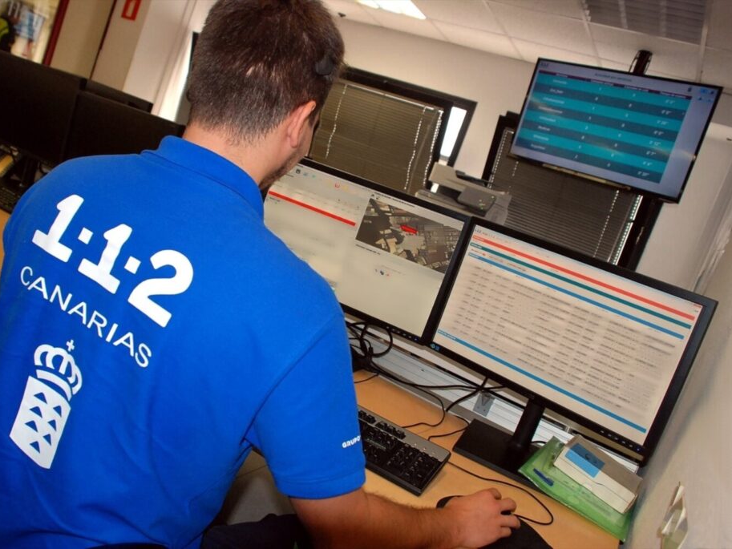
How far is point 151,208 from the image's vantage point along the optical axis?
70 cm

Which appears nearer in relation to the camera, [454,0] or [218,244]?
[218,244]

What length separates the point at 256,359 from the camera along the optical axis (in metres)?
0.65

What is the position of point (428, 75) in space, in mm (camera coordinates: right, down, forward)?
(616, -1965, 5760)

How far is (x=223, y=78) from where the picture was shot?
2.65ft

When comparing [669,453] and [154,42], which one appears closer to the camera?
[669,453]

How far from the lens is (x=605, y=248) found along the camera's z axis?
4117 millimetres

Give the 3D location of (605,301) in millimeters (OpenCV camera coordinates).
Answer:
(486, 55, 1191)

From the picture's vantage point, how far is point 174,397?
66cm

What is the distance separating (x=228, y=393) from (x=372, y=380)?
88 cm

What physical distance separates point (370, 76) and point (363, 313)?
15.5ft

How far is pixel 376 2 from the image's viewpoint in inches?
201

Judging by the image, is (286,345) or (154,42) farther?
(154,42)

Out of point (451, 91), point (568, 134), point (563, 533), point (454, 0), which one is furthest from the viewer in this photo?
point (451, 91)

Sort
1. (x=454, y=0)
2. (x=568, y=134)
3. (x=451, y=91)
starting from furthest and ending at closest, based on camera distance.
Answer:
1. (x=451, y=91)
2. (x=454, y=0)
3. (x=568, y=134)

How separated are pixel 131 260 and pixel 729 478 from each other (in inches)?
28.1

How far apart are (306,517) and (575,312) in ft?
2.42

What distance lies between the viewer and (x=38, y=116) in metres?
2.10

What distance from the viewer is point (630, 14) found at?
344 centimetres

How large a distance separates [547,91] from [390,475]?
2.62 m

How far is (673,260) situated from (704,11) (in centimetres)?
215

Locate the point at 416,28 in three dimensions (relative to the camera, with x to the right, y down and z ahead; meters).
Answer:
(0.48, -2.33, 5.51)

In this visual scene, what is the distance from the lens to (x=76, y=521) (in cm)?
67
